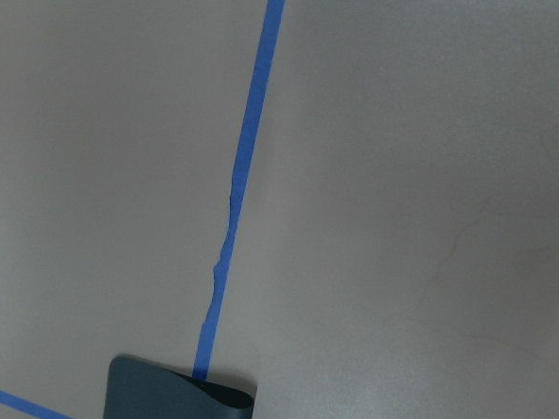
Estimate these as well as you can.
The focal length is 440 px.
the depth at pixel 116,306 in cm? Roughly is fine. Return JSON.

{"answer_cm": 30}

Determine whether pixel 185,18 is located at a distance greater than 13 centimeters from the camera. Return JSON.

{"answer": true}

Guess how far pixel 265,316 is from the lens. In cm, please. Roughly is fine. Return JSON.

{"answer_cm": 27}

